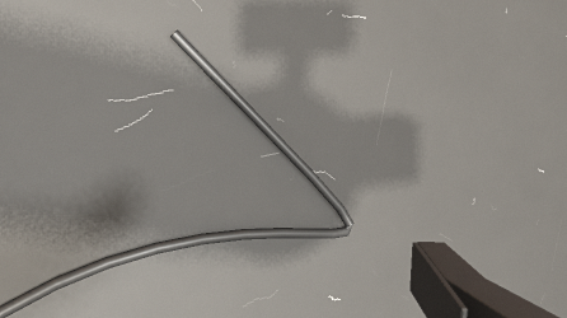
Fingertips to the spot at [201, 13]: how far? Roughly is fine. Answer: approx. 21 cm
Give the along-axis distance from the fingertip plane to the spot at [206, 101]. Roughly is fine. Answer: approx. 19 cm
